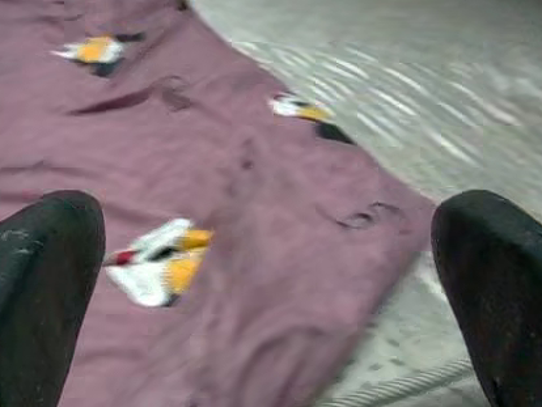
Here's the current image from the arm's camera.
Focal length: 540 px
**distance from camera to pixel (307, 211)? Round it.**
0.38 m

**Give me the depth of pixel (267, 178). Round it.**
0.41 m

**whats closer to the camera pixel (396, 249) or pixel (119, 1)**
pixel (396, 249)

**Could you estimate how far pixel (77, 268) is from the camera? Round it.**
0.09 m

**Quick check: how far is pixel (33, 119) from pixel (119, 1)? Round it.**
0.39 m

**Find how much deeper pixel (33, 119) is than pixel (409, 397) in this image. Round it.**
0.18 m

